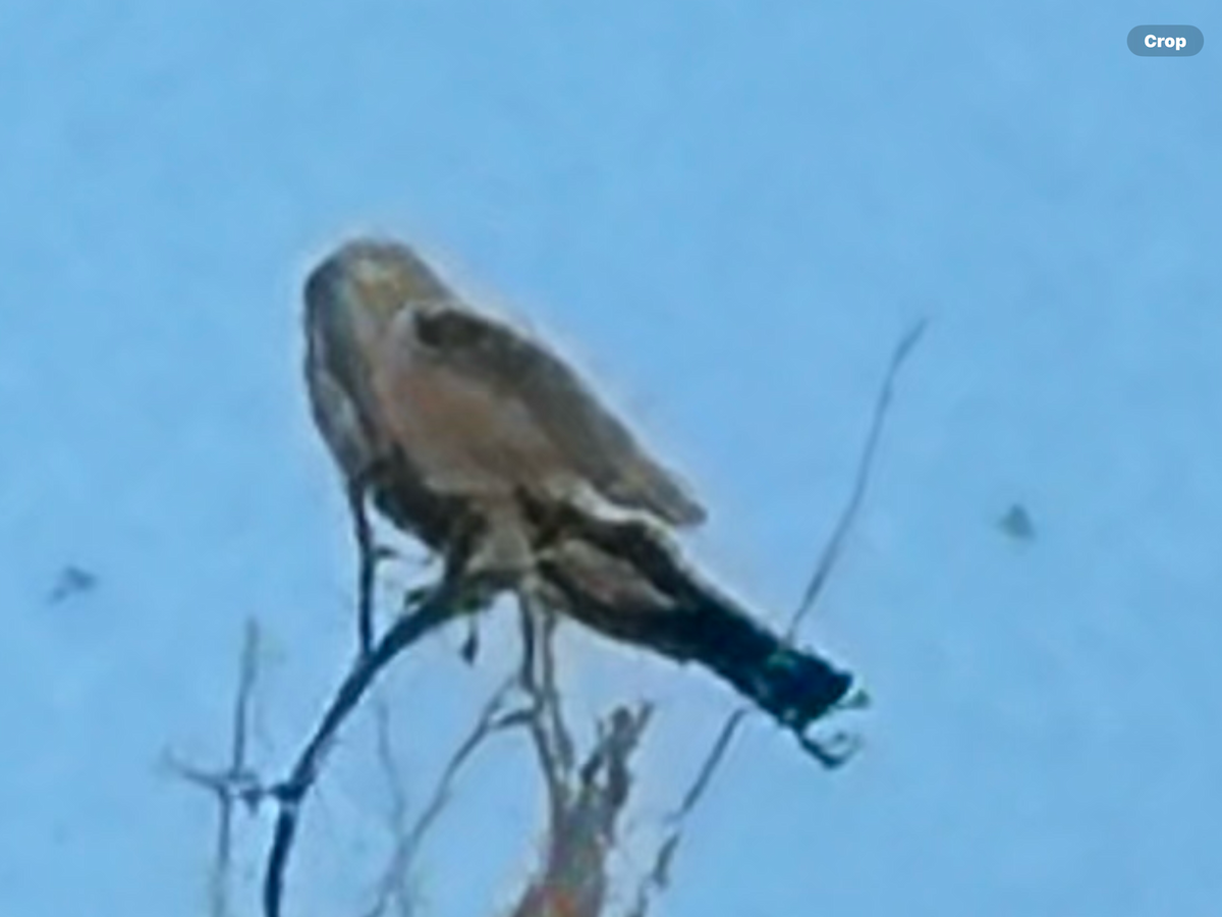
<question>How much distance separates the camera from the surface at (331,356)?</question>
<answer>roughly 187 cm</answer>
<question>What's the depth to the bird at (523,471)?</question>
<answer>roughly 184 cm</answer>
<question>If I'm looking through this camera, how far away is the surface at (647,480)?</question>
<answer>roughly 186 cm</answer>
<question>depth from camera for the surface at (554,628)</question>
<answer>roughly 185 cm</answer>
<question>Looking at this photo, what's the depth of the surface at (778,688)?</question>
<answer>roughly 185 cm</answer>
